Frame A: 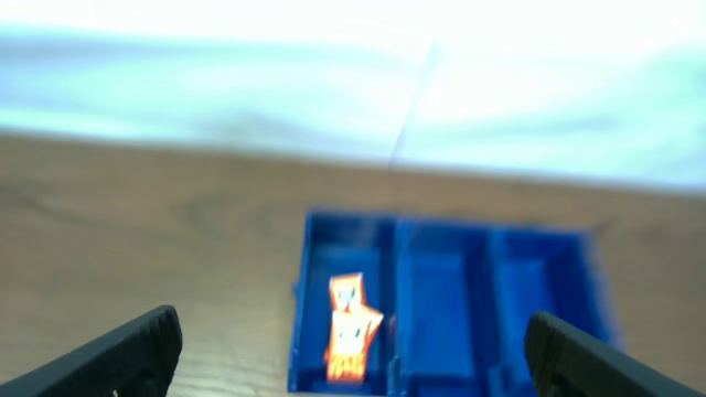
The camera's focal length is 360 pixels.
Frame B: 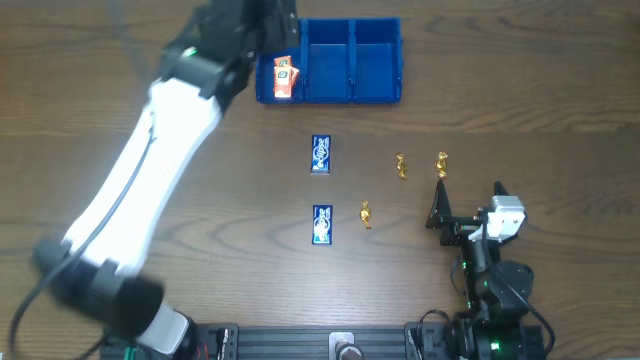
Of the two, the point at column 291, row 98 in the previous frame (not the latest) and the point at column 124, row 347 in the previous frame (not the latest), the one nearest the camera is the point at column 124, row 347 in the previous frame (not the latest).
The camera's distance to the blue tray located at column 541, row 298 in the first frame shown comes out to 0.429 meters.
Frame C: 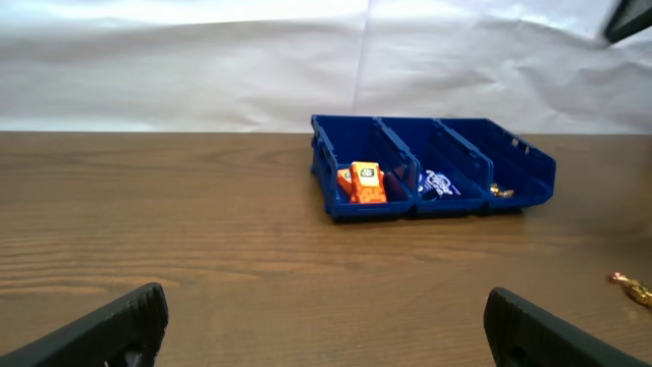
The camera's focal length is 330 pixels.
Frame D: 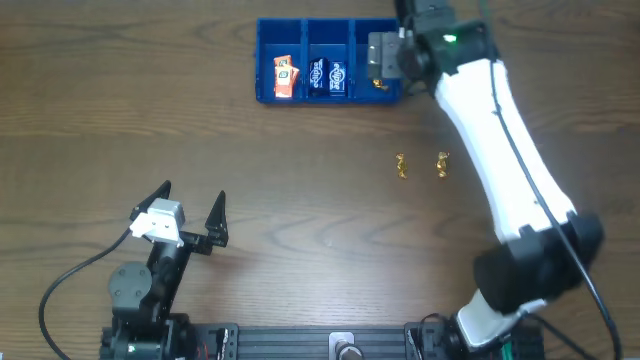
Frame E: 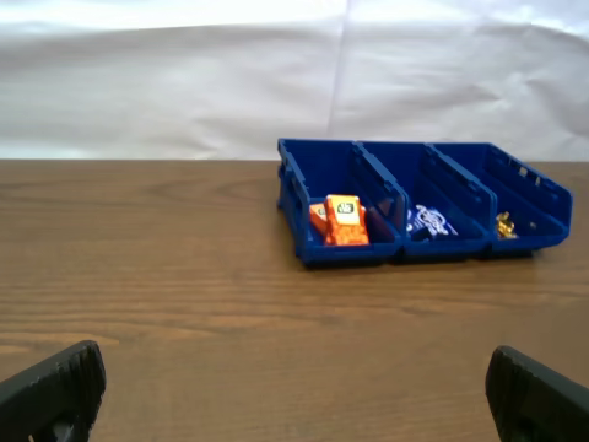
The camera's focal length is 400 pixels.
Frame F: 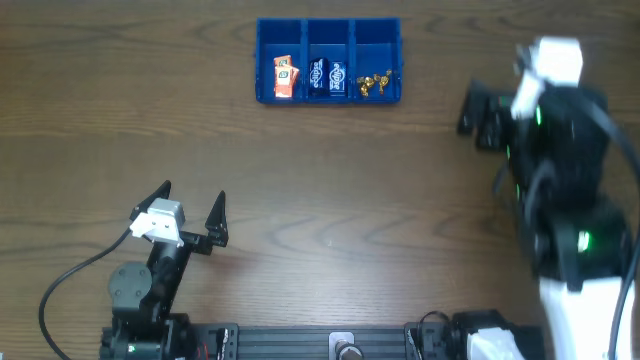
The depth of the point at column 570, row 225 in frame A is 0.493 meters.
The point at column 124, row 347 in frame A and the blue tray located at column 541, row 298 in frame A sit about 0.460 meters from each other.
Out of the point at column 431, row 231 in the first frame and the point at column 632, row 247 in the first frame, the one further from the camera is the point at column 632, row 247 in the first frame.
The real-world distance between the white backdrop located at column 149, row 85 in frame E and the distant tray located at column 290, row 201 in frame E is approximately 0.270 meters.
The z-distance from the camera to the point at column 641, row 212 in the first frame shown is 0.516 meters.
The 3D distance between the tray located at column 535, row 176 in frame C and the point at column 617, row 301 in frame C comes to 0.171 meters.
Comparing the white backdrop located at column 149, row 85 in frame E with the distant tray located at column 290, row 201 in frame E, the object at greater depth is the white backdrop.
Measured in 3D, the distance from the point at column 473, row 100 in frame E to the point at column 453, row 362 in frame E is 0.478 meters.
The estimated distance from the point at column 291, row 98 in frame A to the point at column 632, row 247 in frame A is 0.494 meters.
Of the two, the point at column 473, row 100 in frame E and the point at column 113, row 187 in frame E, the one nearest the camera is the point at column 113, row 187 in frame E.
